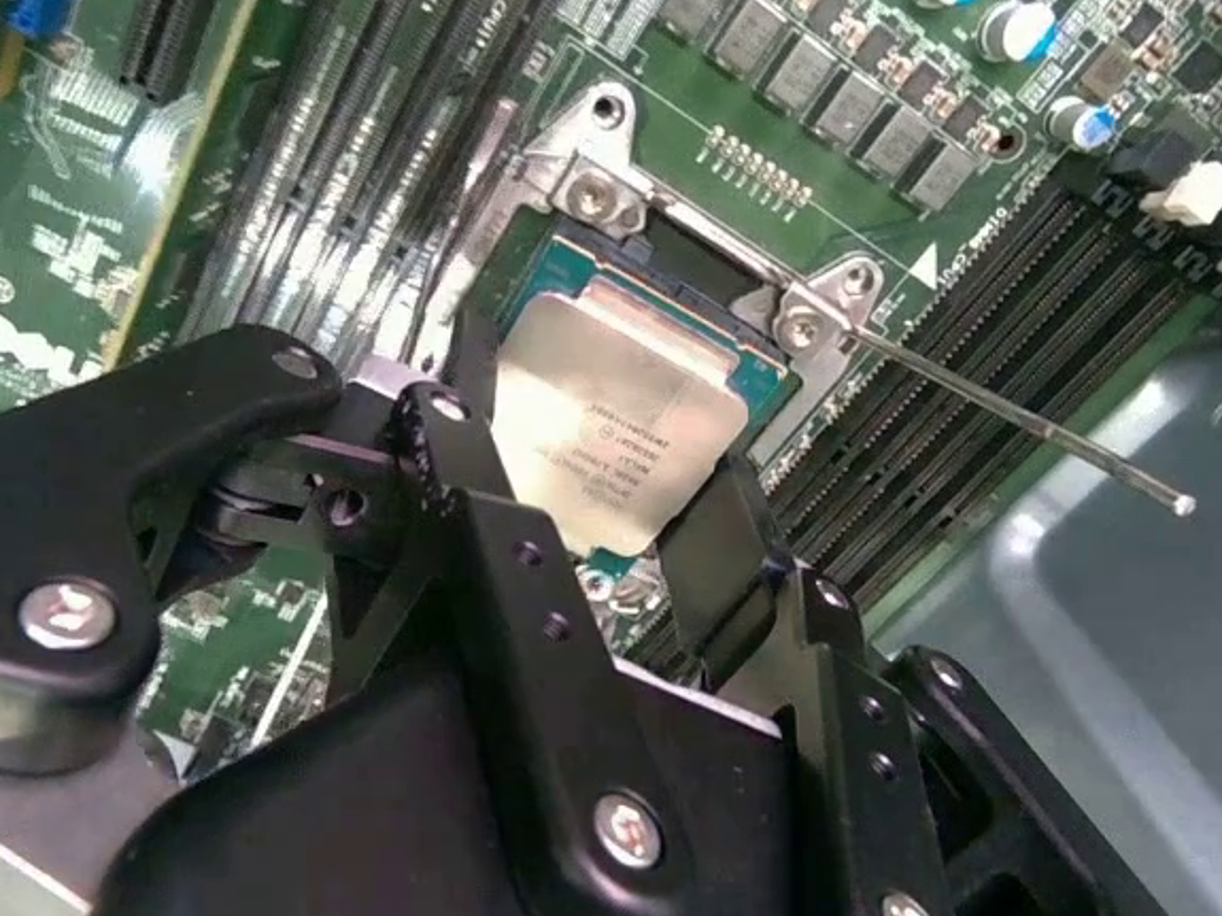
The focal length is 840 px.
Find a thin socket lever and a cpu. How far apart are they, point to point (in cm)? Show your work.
Thin socket lever: pixel (1021, 415), depth: about 11.7 cm
Cpu: pixel (611, 413), depth: about 14.3 cm
Gap in the image plane: about 5.5 cm
Depth gap = 14.3 - 11.7 = 2.6 cm
Total distance = sqrt(gap in the image plane^2 + depth gap^2) = sqrt(5.5^2 + 2.6^2) = 6.1 cm
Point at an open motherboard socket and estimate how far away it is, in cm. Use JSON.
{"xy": [713, 239], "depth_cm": 14.8}
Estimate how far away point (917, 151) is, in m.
0.146
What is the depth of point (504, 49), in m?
0.140
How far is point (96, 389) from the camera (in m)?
0.082
